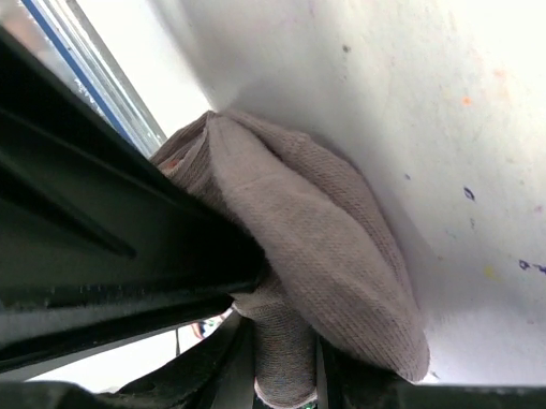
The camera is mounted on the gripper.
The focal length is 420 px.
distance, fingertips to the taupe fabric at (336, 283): 6 centimeters
